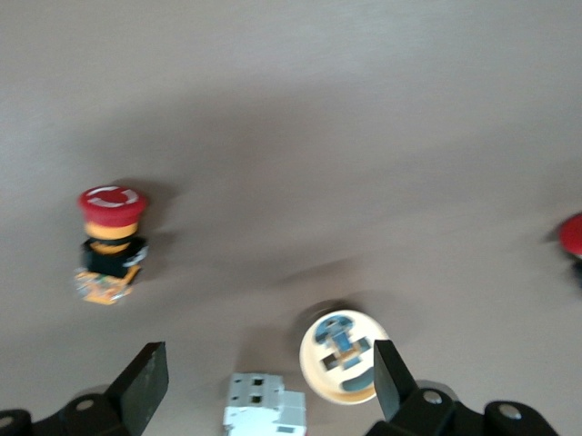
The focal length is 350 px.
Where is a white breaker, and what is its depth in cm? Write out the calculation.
Location: (266, 411)
Endpoints: (226, 404), (305, 404)
Apparent span = 305 - 226 = 79 px
Real span: about 6.8 cm
Depth = focal length * real span / apparent span = 350 * 6.8 / 79 = 30.1 cm
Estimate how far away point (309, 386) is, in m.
0.31
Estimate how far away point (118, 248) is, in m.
0.23
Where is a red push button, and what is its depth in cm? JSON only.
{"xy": [109, 245], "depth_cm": 22.8}
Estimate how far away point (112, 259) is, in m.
0.23
